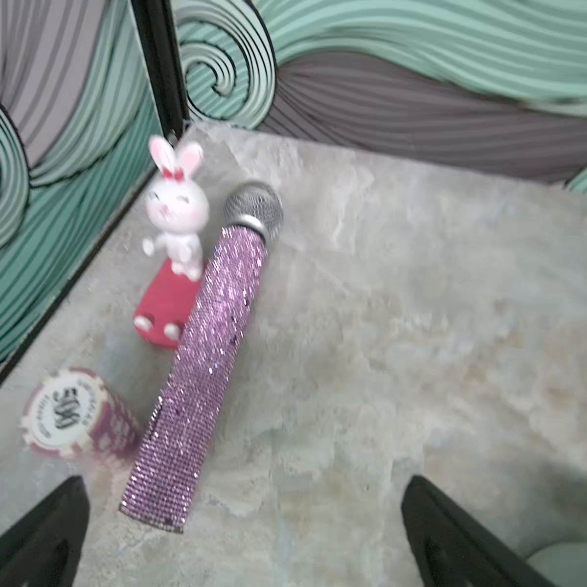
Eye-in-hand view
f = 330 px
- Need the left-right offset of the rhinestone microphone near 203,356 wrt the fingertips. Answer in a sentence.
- The sideways correction needed to align the end effector with the rhinestone microphone near 203,356 is 1.0 inches to the left.
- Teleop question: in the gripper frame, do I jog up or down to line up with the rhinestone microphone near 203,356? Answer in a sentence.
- In gripper coordinates, the vertical direction toward the rhinestone microphone near 203,356 is down.
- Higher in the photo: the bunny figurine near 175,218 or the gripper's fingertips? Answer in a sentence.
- In the photo, the bunny figurine near 175,218 appears higher than the gripper's fingertips.
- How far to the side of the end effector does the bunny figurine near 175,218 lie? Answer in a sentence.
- Laterally, the bunny figurine near 175,218 lies away from the gripper tips by 1.8 inches to the left.
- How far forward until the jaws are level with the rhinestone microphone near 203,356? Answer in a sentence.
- Along where the gripper points, the separation between its tips and the rhinestone microphone near 203,356 is 4.3 inches.
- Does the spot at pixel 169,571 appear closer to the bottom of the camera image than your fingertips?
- Yes.
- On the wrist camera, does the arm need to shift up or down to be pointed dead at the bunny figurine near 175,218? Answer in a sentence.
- To aim directly at the bunny figurine near 175,218, the end effector must shift, in its own camera frame, up.
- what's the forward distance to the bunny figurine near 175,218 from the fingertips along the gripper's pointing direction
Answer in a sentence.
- In the gripper's forward direction, the gap from the tips to the bunny figurine near 175,218 measures 6.3 inches.
